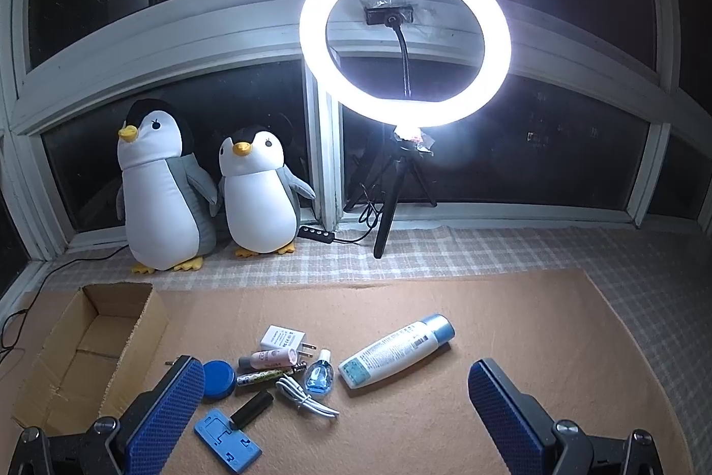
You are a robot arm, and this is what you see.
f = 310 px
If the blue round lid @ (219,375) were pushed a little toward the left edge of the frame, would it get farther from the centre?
yes
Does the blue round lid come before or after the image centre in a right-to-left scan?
after
